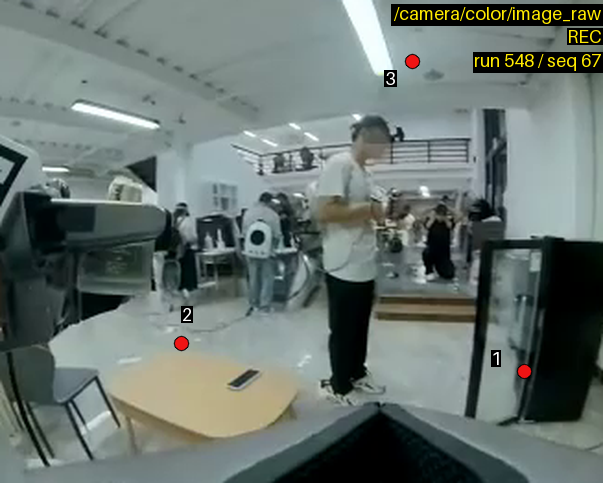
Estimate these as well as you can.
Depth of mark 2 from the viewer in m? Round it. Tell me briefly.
Somewhere near 2.8 meters.
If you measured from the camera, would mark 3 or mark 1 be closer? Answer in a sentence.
The closer one is mark 1.
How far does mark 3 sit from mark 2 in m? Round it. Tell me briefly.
About 3.9 meters apart.
